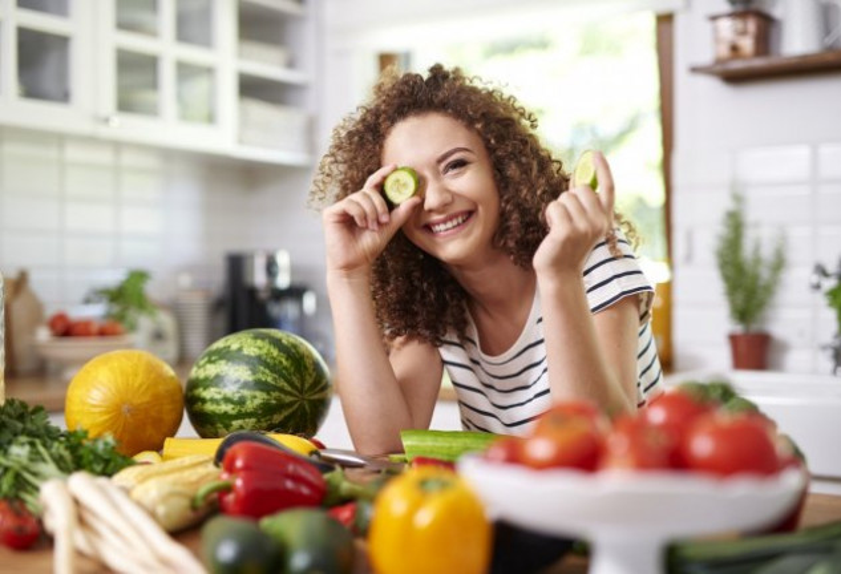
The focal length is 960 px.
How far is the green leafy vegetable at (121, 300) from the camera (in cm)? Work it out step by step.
Edges: (86, 301), (146, 270)
Physical size ~ 24.5 cm
Size in pixels = sqrt((146 - 86)**2 + (301 - 270)**2) = 68 px
Depth = focal length * physical size / size in pixels = 960 * 24.5 / 68 = 345.9 cm
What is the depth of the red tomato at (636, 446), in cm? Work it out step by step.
Edges: (604, 443), (673, 443)
Physical size ~ 4.8 cm
Size in pixels = 673 - 604 = 69 px
Depth = focal length * physical size / size in pixels = 960 * 4.8 / 69 = 66.8 cm
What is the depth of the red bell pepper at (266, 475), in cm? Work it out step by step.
Edges: (221, 478), (324, 478)
Physical size ~ 11.4 cm
Size in pixels = 324 - 221 = 103 px
Depth = focal length * physical size / size in pixels = 960 * 11.4 / 103 = 106.3 cm
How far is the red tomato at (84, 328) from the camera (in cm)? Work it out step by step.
Edges: (69, 328), (99, 328)
Physical size ~ 9.6 cm
Size in pixels = 99 - 69 = 30 px
Depth = focal length * physical size / size in pixels = 960 * 9.6 / 30 = 307.2 cm
